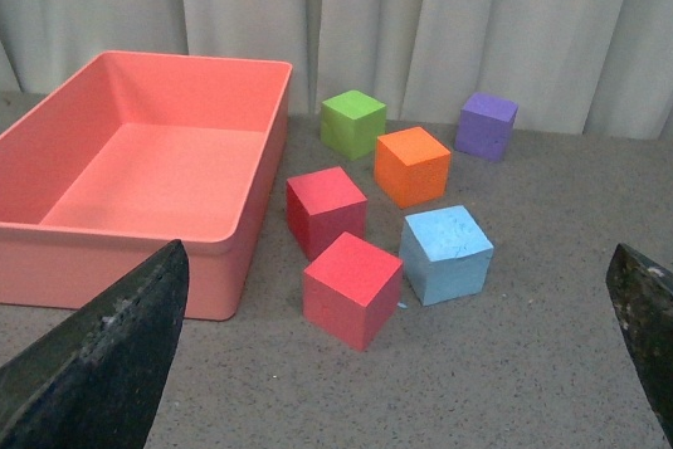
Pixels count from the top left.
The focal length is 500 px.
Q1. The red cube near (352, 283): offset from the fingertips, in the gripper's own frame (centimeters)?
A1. 0.5 left, 20.3 down, 21.6 forward

